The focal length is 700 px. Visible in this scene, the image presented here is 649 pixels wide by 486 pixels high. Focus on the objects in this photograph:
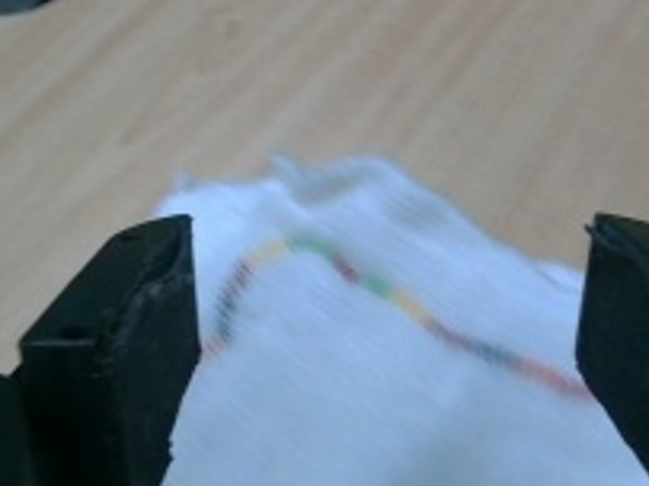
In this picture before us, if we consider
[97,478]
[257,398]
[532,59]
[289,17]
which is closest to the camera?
[97,478]

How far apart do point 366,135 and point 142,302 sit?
153mm

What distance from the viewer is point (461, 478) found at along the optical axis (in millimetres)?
162

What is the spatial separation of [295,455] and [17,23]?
20.6 cm

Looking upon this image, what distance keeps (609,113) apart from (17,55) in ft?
0.693

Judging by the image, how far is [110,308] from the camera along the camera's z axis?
7.9 cm

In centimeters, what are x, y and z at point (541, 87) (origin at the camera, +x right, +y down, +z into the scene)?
(7.2, -5.1, 23.1)

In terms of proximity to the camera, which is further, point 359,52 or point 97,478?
point 359,52

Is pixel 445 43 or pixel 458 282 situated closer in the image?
pixel 458 282

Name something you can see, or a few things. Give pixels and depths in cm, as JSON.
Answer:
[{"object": "cloth", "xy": [388, 446], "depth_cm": 16.8}]

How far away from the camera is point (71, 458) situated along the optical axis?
0.075 metres

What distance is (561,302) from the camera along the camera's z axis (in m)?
0.186

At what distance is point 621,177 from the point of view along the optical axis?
20.8cm

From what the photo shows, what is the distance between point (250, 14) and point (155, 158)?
73 millimetres

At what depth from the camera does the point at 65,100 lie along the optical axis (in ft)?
0.818

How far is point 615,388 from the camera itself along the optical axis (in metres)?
0.096

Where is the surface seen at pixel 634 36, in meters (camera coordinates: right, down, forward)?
(0.107, -0.071, 0.240)

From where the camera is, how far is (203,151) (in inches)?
9.02
